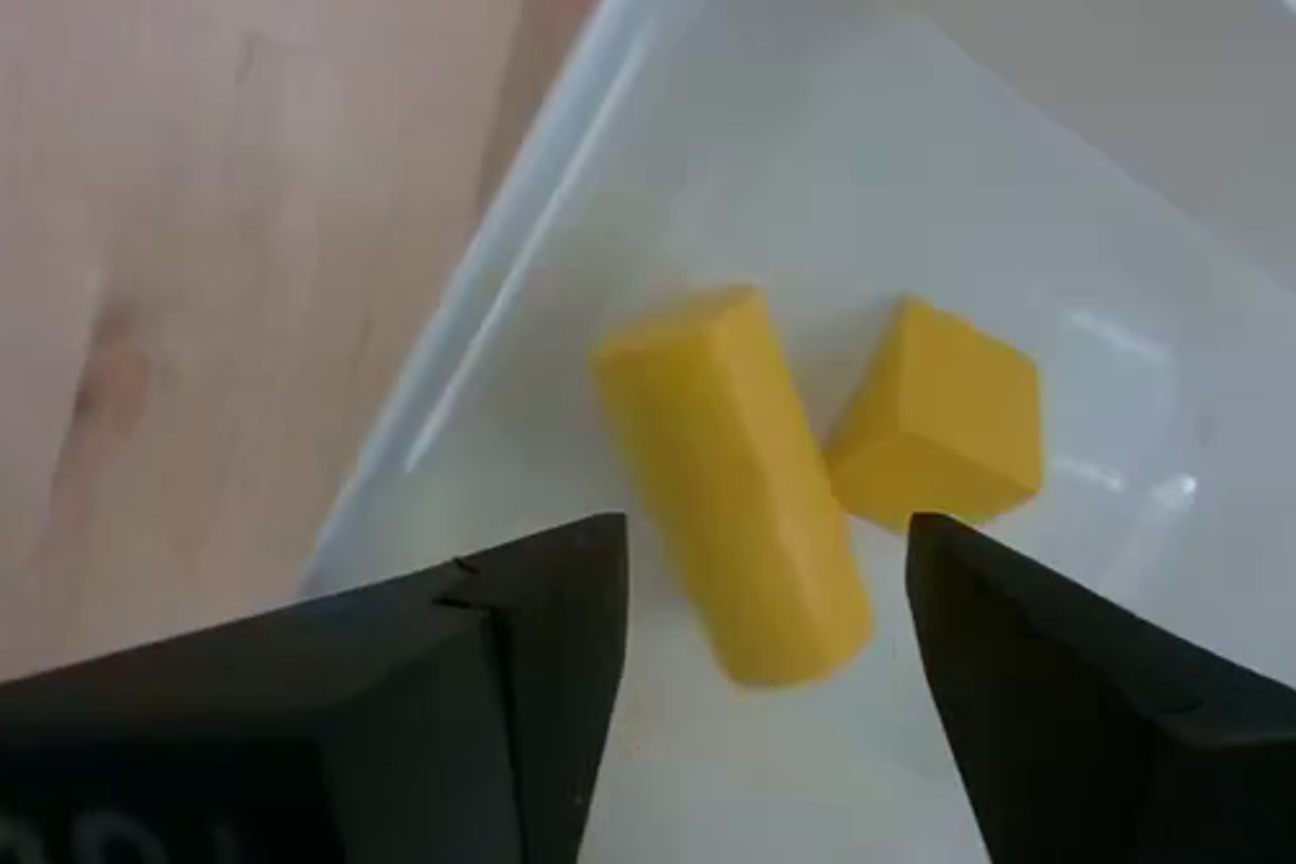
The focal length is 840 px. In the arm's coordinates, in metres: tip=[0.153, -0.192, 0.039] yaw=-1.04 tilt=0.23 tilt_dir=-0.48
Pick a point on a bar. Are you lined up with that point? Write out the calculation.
Bar: pixel (723, 464)
Where the gripper would land: (729, 496)
Offset right in the image ~ 0.000 m
Offset up in the image ~ 0.006 m
Image right, in the arm's axes = (cos(yaw), sin(yaw)) = (cos(-1.04), sin(-1.04)) = (0.506, -0.862)
Image up, in the arm's axes = (-sin(yaw), cos(yaw)) = (0.862, 0.506)
Move = offset right * image right + offset up * image up = 0.000 * (0.506, -0.862) + 0.006 * (0.862, 0.506) = (0.005, 0.003) m
Goal = tip + move = (0.153, -0.192) + (0.005, 0.003) = (0.158, -0.189) m
Distance to move = sqrt(0.005**2 + 0.003**2) = 0.006 m
Lined up (within 0.02 m)? 0.006 < 0.02, so yes
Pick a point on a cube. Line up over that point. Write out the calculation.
Cube: pixel (939, 415)
Where the gripper would land: (729, 496)
Offset right in the image ~ 0.042 m
Offset up in the image ~ 0.009 m
Image right, in the arm's axes = (cos(yaw), sin(yaw)) = (cos(-1.04), sin(-1.04)) = (0.506, -0.862)
Image up, in the arm's axes = (-sin(yaw), cos(yaw)) = (0.862, 0.506)
Move = offset right * image right + offset up * image up = 0.042 * (0.506, -0.862) + 0.009 * (0.862, 0.506) = (0.029, -0.032) m
Goal = tip + move = (0.153, -0.192) + (0.029, -0.032) = (0.182, -0.224) m
Distance to move = sqrt(0.029**2 + (-0.032)**2) = 0.043 m
Lined up before moving (within 0.02 m)? 0.043 >= 0.02, so no
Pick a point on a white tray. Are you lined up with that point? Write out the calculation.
White tray: pixel (505, 245)
Where the gripper would land: (729, 496)
Offset right in the image ~ -0.033 m
Offset up in the image ~ 0.039 m
Image right, in the arm's axes = (cos(yaw), sin(yaw)) = (cos(-1.04), sin(-1.04)) = (0.506, -0.862)
Image up, in the arm's axes = (-sin(yaw), cos(yaw)) = (0.862, 0.506)
Move = offset right * image right + offset up * image up = -0.033 * (0.506, -0.862) + 0.039 * (0.862, 0.506) = (0.017, 0.048) m
Goal = tip + move = (0.153, -0.192) + (0.017, 0.048) = (0.170, -0.144) m
Distance to move = sqrt(0.017**2 + 0.048**2) = 0.051 m
Lined up (within 0.02 m)? 0.051 >= 0.02, so no
